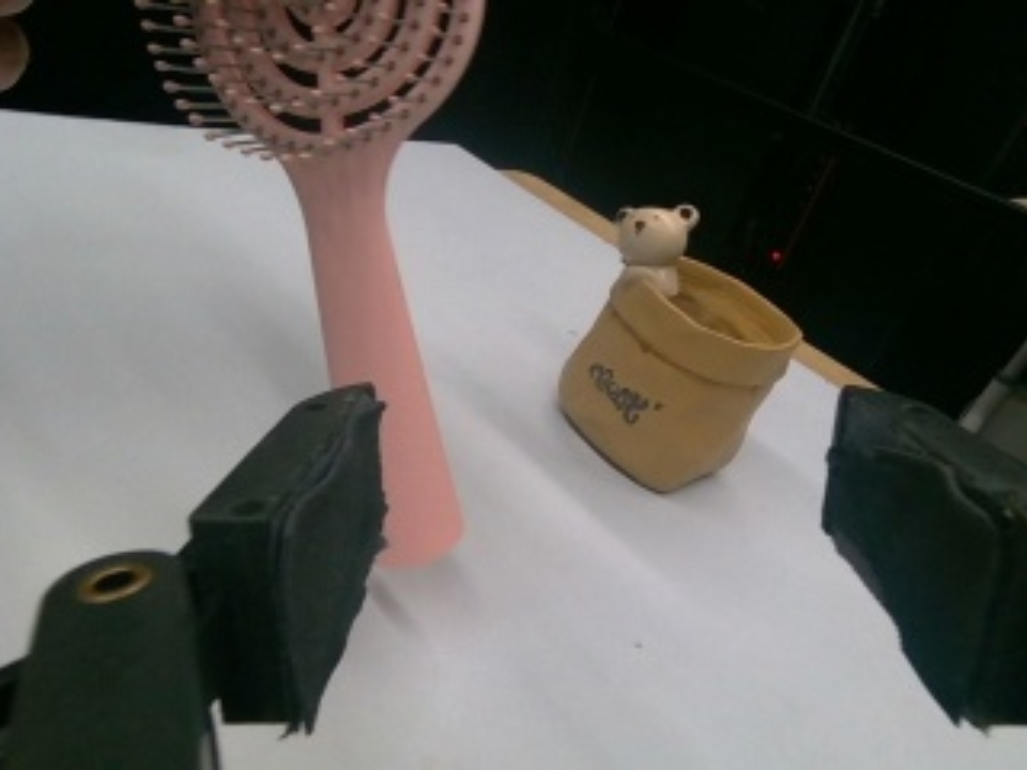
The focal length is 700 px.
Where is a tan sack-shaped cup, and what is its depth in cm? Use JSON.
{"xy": [675, 367], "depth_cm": 26.7}
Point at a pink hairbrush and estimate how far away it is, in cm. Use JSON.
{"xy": [332, 72], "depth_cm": 16.4}
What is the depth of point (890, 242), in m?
1.599
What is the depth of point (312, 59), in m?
0.163
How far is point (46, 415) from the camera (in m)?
0.228
